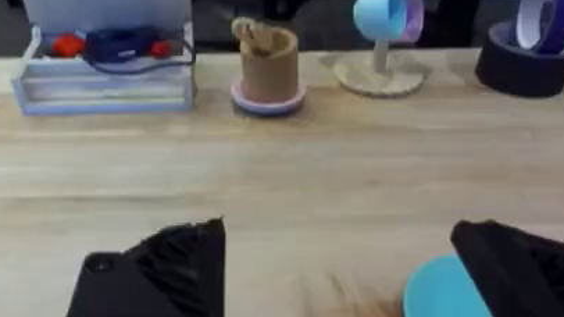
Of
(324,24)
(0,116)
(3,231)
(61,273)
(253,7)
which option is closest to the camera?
(61,273)

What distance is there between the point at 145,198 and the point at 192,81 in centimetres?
16.2

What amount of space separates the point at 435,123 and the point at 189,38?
28.3 centimetres

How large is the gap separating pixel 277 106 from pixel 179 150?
0.11 m

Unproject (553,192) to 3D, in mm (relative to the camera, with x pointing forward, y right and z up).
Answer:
(464, 232, -30)

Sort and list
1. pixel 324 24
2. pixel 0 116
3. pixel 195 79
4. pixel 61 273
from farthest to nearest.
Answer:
pixel 324 24, pixel 195 79, pixel 0 116, pixel 61 273

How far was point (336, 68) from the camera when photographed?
614 mm

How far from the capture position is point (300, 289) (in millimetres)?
360

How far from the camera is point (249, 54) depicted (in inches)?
19.89

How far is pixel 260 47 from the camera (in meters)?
0.50

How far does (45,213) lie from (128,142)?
0.378 ft

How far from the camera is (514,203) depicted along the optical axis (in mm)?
449

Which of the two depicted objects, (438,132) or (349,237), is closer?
(349,237)

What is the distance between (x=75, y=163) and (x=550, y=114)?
485 millimetres

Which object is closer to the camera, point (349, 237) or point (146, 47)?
point (349, 237)

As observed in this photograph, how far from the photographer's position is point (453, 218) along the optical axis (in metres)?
0.43

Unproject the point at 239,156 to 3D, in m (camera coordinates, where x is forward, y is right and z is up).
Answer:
(0.481, -0.041, 0.002)

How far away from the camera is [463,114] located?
1.828 feet

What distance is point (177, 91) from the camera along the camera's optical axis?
545 millimetres

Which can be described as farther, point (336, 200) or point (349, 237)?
point (336, 200)

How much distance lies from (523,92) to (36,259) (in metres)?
0.52

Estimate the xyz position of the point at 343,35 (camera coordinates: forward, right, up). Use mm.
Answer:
(2682, 307, 622)

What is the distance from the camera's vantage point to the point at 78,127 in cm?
50.6
